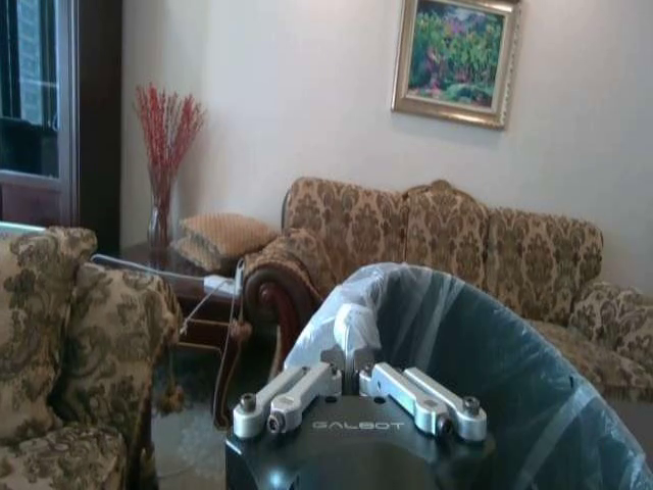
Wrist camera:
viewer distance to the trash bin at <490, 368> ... 1.0 feet
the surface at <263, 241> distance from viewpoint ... 6.4 feet
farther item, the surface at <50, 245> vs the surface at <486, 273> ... The surface at <486, 273>
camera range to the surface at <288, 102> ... 7.5 feet
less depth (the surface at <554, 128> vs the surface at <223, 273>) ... The surface at <223, 273>
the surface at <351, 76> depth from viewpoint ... 7.5 feet
